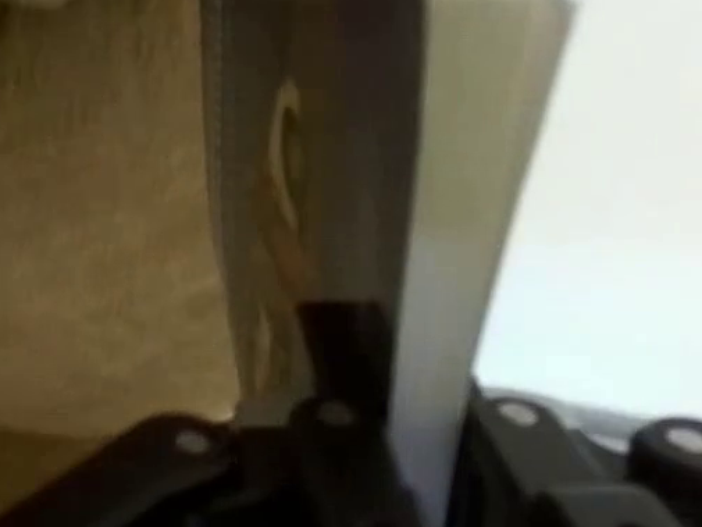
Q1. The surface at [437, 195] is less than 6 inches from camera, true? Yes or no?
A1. yes

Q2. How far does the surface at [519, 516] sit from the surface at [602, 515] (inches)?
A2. roughly 0.4 inches

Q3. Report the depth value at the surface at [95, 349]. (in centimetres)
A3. I'd say 56.5 centimetres.

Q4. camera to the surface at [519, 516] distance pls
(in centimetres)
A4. I'd say 11.2 centimetres.

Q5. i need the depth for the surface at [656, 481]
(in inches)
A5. Maybe 4.9 inches.

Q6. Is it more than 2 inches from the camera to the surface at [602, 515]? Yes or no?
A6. yes

